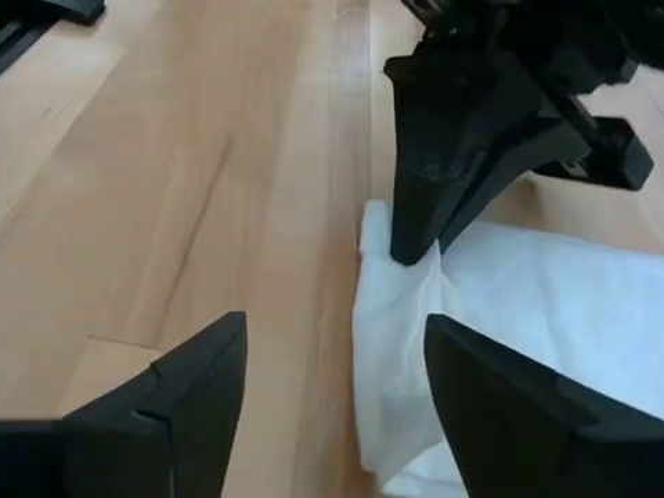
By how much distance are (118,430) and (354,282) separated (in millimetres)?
137

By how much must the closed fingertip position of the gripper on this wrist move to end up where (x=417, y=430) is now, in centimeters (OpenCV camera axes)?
(2.5, 3.8, 3.4)

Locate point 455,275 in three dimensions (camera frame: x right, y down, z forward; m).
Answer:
(0.051, 0.011, 0.192)

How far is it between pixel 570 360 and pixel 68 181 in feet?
0.682

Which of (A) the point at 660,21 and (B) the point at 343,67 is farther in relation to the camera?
(B) the point at 343,67

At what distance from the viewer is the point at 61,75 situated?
211 mm

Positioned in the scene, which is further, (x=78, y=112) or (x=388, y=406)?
(x=78, y=112)

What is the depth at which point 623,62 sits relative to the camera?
170 millimetres

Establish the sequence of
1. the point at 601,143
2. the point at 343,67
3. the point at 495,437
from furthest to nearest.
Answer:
the point at 343,67, the point at 601,143, the point at 495,437

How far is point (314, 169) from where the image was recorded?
212mm

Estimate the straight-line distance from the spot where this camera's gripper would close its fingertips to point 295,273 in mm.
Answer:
64

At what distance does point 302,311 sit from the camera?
0.529 feet

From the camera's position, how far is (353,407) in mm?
144

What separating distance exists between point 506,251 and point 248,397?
0.134m

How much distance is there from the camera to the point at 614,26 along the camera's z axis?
161 mm

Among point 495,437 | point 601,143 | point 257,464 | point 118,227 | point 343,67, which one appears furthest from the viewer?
point 343,67

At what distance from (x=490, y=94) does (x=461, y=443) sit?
0.128 meters

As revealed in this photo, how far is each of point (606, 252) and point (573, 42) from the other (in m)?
0.105

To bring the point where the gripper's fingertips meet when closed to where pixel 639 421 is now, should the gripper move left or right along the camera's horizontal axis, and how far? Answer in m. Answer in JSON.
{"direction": "right", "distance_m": 0.039}

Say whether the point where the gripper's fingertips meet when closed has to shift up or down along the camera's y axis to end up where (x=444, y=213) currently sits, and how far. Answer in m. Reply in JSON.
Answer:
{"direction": "up", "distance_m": 0.033}

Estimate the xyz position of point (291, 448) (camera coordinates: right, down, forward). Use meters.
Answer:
(-0.012, 0.059, 0.131)

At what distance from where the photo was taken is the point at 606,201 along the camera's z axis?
0.840 feet

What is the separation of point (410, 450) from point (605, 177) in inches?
6.42

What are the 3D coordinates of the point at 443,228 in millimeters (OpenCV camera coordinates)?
(45, -8, 190)

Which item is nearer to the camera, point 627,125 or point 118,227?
point 118,227

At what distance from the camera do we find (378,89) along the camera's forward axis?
27.2 centimetres

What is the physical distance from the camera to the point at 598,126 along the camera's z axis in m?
0.209
